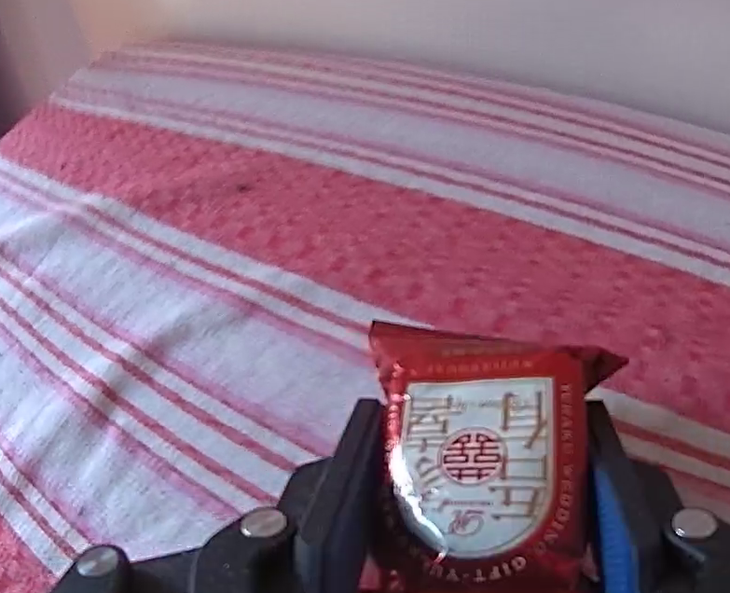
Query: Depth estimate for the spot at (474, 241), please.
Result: 180 millimeters
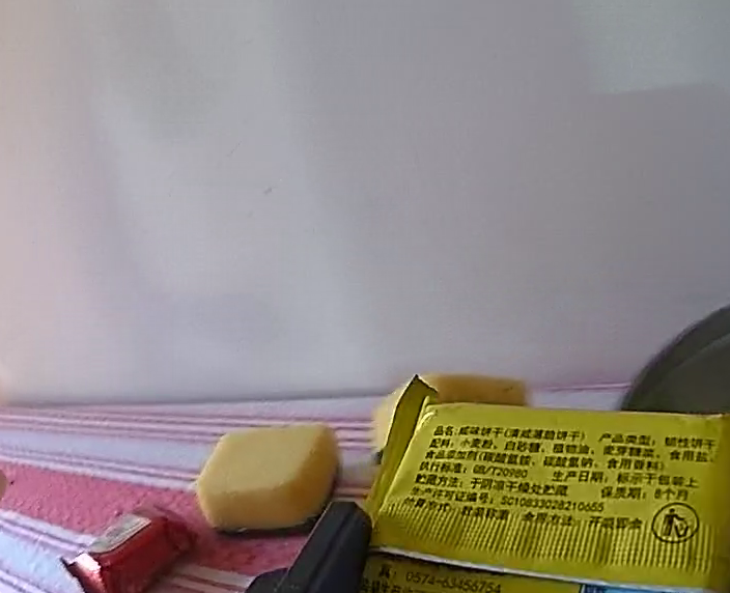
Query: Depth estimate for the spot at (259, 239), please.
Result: 387 millimeters
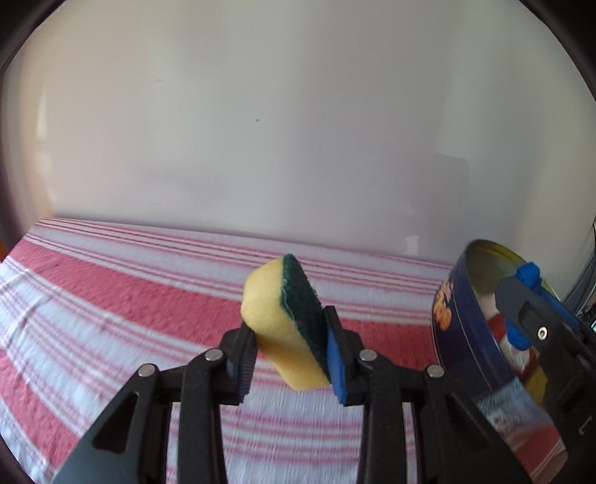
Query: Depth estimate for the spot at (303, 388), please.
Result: 112 millimeters
